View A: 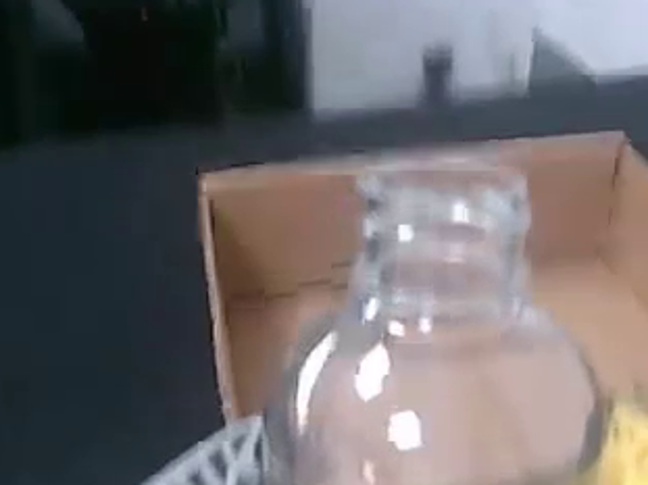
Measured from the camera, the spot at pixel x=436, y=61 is 177.1 cm away.
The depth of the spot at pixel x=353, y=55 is 177.3 cm.
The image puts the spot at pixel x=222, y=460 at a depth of 11.5 cm.
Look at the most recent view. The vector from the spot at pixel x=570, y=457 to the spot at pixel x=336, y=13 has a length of 168.2 cm.
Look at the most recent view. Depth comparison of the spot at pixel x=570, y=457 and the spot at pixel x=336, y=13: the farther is the spot at pixel x=336, y=13.
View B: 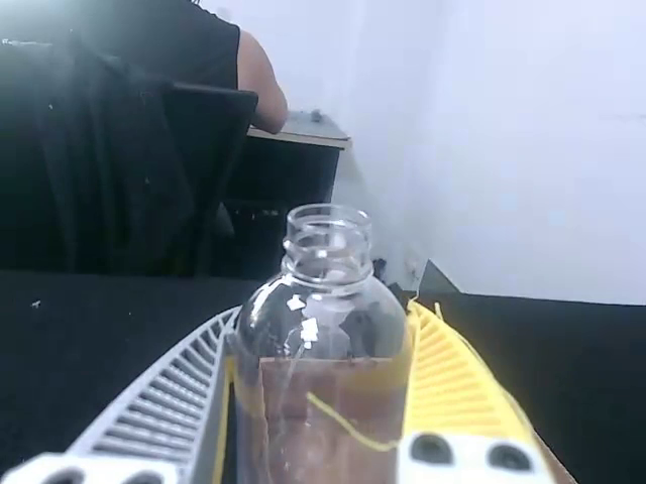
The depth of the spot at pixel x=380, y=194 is 171.5 cm.
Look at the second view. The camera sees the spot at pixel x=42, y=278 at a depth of 44.0 cm.
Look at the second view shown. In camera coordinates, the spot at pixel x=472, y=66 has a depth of 129.8 cm.
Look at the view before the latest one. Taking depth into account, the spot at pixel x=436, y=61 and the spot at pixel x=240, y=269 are 146.4 cm apart.
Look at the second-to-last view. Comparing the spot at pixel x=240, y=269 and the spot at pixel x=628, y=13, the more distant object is the spot at pixel x=628, y=13.
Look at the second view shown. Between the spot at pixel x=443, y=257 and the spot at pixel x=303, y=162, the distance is 58.2 cm.
